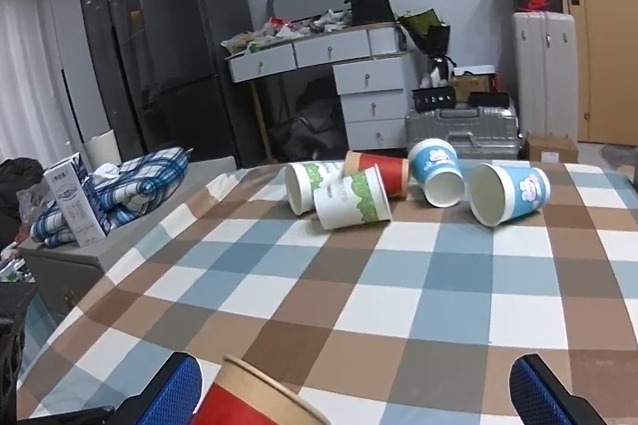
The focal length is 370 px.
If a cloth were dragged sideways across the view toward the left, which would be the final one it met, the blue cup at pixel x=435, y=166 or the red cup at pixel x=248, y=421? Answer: the red cup
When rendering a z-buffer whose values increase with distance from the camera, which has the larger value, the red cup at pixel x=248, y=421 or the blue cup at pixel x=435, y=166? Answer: the blue cup
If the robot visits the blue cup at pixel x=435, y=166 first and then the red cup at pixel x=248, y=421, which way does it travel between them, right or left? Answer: left
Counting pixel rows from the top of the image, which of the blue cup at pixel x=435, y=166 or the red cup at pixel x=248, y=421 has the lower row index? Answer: the blue cup
